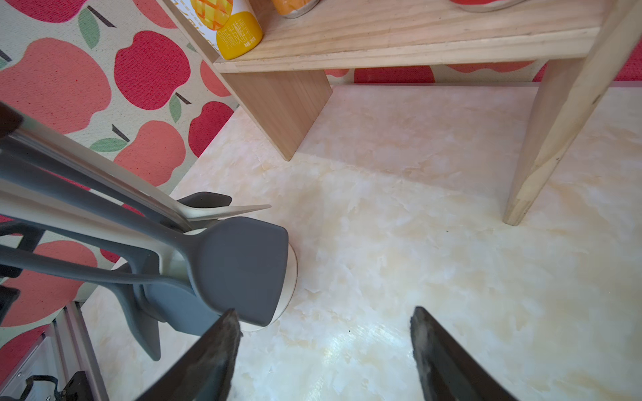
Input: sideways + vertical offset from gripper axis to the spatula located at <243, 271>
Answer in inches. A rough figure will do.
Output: left: 3, down: 3
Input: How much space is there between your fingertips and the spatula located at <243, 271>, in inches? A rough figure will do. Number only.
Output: 6
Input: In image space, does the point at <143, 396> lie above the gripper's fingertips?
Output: no
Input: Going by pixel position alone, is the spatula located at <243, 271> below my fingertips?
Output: no
